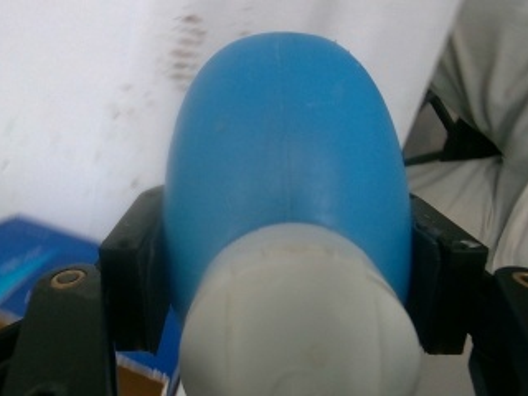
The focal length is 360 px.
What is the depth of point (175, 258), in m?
0.084
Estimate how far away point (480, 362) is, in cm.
7.1
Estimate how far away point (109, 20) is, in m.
0.361
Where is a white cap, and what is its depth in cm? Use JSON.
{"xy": [297, 330], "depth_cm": 5.6}
